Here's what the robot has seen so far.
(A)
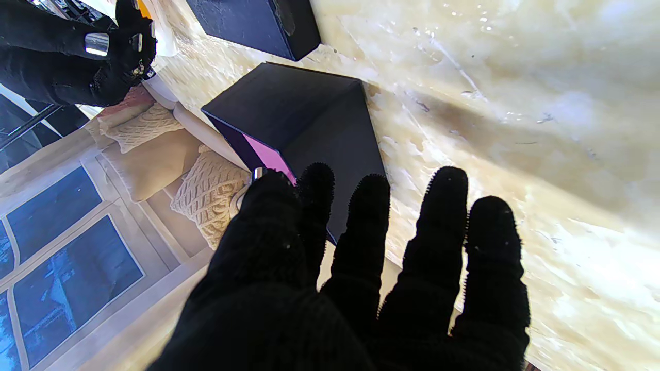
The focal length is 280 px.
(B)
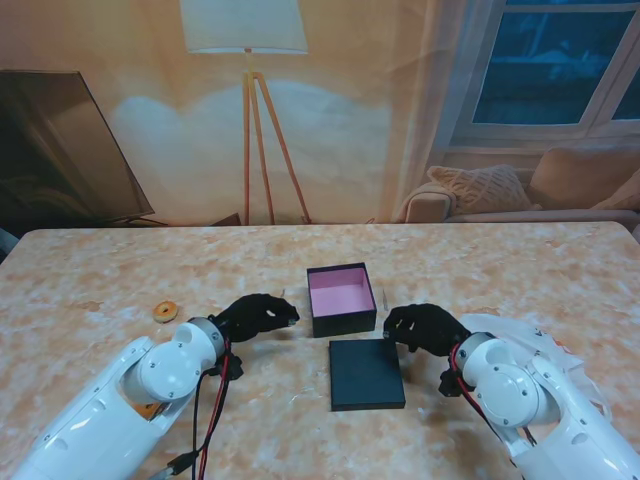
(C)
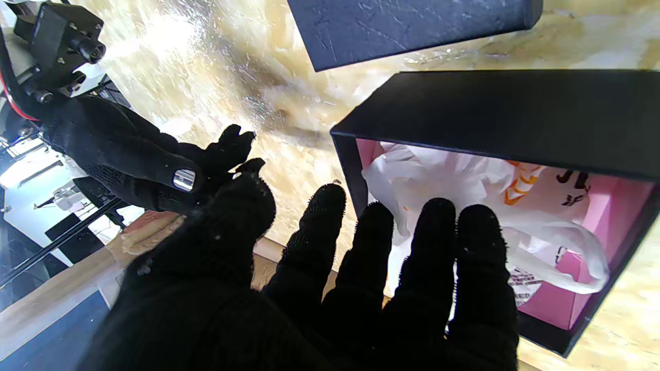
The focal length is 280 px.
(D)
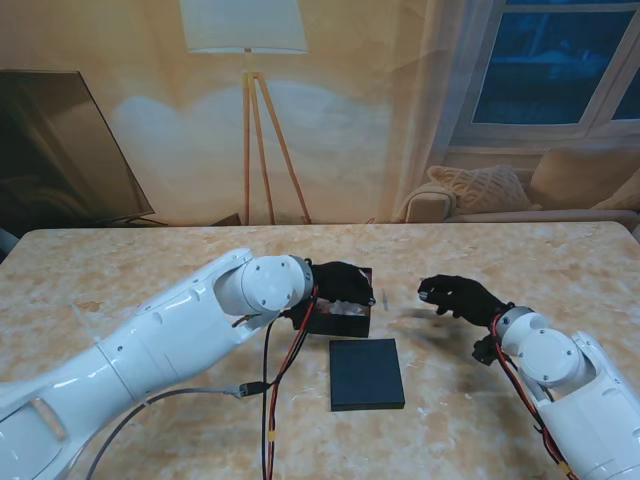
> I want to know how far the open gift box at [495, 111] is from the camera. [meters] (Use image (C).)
0.124
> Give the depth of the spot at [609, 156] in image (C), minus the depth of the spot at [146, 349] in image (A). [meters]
-0.364
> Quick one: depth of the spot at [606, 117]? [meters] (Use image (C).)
0.105
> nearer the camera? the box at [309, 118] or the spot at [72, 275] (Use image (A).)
box at [309, 118]
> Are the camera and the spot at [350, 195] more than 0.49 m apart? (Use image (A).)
No
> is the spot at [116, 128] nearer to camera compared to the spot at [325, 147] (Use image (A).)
No
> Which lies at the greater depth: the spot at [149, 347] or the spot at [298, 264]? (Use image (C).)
spot at [298, 264]
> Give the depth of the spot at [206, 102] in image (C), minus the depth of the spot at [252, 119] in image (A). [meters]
0.203
